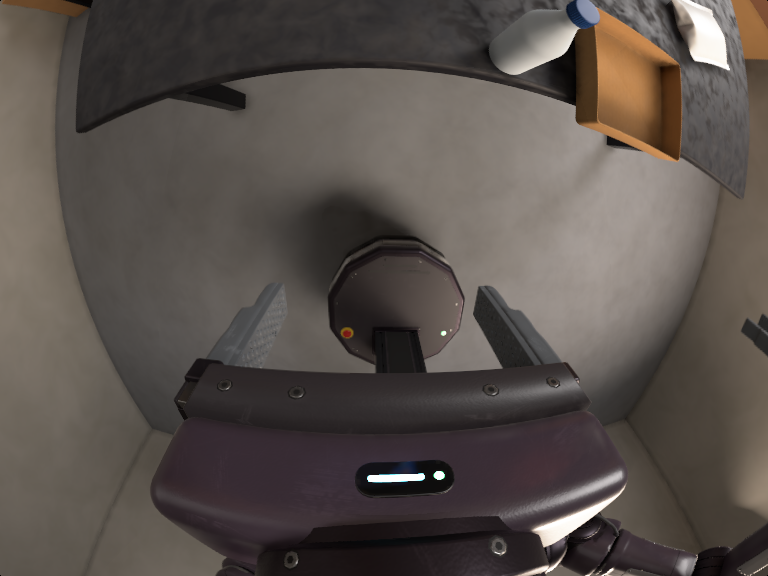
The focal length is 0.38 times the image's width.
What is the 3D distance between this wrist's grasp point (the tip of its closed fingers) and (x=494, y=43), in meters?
0.40

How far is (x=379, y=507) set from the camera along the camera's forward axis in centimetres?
4.1

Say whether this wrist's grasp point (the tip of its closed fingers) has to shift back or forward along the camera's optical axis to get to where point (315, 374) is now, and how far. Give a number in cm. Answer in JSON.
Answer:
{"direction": "back", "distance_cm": 9.0}

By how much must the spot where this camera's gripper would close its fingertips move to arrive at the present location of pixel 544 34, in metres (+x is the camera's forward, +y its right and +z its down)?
(0.030, 0.177, -0.284)

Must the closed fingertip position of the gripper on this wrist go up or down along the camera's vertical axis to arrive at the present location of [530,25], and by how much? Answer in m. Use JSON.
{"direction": "up", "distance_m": 0.301}

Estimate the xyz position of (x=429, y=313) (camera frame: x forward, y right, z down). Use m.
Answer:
(1.062, 0.169, 0.095)

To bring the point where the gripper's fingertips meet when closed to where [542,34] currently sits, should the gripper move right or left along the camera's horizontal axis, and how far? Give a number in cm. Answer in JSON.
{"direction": "right", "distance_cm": 17.5}

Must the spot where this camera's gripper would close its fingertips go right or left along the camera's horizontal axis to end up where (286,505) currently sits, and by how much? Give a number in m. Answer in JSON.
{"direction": "left", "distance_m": 0.016}

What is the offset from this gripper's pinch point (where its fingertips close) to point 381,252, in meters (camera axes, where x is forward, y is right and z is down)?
(0.791, -0.007, -0.124)

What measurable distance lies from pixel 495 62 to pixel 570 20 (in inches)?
6.64

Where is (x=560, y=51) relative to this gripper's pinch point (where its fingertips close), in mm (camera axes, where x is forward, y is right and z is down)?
(46, 205, -280)

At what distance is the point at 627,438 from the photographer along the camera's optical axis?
72.60 inches

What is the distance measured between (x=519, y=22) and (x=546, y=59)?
0.186 ft

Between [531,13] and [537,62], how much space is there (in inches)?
2.80

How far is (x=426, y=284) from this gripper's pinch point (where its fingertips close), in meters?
0.86

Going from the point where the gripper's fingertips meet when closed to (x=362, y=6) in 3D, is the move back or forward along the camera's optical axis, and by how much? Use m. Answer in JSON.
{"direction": "forward", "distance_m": 0.112}

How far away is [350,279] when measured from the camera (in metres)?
0.99

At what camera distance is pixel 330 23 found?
0.942 ft

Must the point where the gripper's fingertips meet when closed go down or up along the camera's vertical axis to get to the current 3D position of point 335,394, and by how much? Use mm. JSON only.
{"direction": "down", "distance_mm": 20}

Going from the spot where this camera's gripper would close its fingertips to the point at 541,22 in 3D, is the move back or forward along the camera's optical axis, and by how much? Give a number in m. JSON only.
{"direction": "forward", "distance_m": 0.021}
